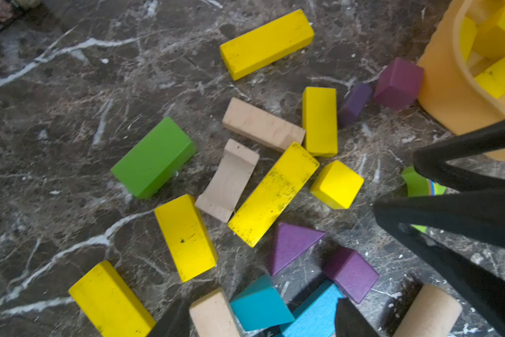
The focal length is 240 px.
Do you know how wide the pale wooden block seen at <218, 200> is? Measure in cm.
Around 2.9 centimetres.
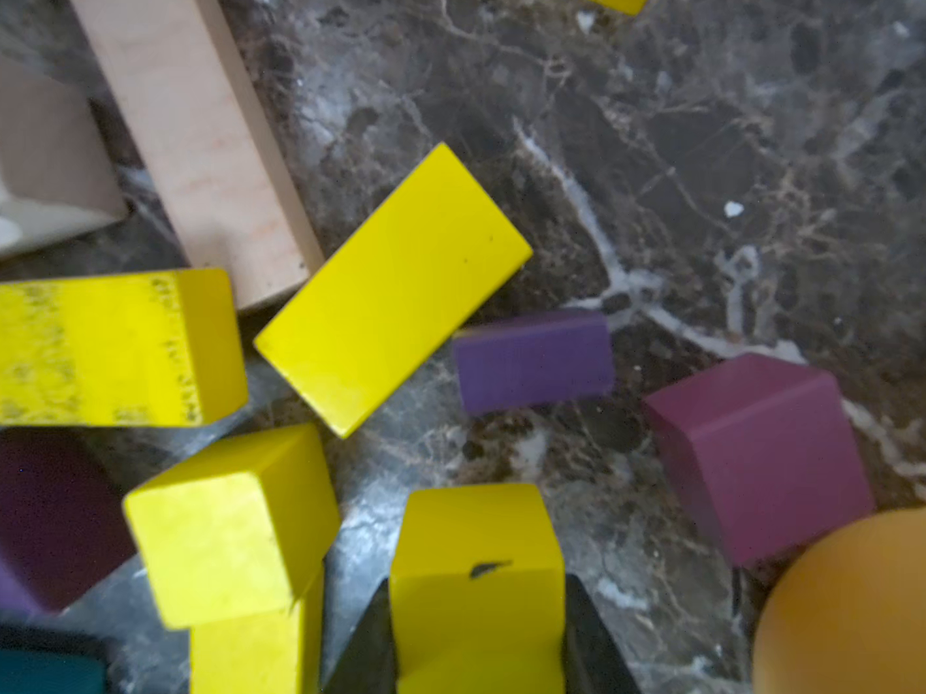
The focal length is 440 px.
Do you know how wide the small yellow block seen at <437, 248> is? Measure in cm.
Around 3.0 centimetres.
